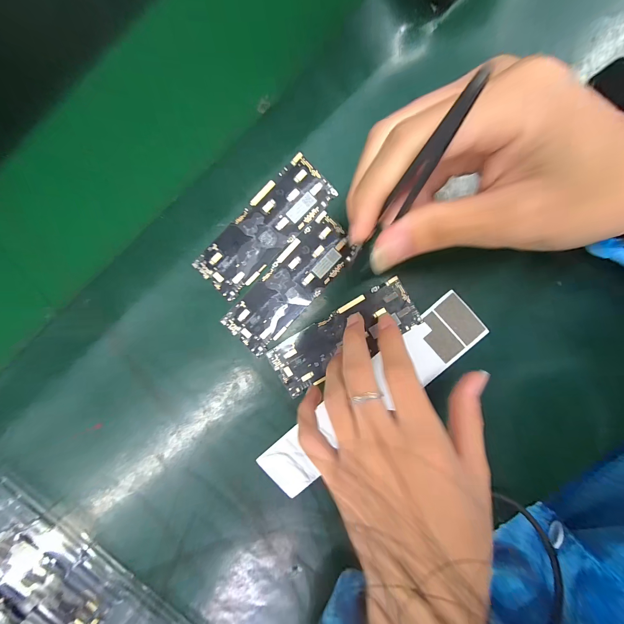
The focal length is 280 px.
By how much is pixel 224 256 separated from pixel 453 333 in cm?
19.8

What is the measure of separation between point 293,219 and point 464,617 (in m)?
0.266

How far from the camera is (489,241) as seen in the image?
0.415 feet

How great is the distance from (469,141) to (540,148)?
26mm

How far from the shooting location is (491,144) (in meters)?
0.108

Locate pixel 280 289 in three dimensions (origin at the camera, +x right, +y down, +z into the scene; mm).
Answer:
(-26, -19, 228)

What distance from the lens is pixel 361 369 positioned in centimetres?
18.6

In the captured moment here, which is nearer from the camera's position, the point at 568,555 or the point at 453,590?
the point at 453,590

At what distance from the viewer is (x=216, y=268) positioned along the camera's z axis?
0.749 feet

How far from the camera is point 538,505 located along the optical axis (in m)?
0.242

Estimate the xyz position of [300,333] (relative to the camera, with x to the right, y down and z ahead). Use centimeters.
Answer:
(-1.0, 1.8, 23.0)

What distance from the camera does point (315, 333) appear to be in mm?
229

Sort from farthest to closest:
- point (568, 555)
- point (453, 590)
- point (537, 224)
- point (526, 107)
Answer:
point (568, 555), point (453, 590), point (537, 224), point (526, 107)

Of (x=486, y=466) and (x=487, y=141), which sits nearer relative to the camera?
(x=487, y=141)

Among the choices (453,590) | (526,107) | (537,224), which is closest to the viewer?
(526,107)

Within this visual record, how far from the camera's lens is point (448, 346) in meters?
0.226

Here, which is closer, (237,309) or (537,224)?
(537,224)

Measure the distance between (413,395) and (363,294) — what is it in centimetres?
8.9

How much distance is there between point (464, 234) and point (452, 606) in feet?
0.641

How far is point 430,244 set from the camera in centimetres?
12.9

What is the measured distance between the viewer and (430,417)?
0.163 m

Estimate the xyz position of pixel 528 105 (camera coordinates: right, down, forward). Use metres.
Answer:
(0.076, -0.073, 0.097)
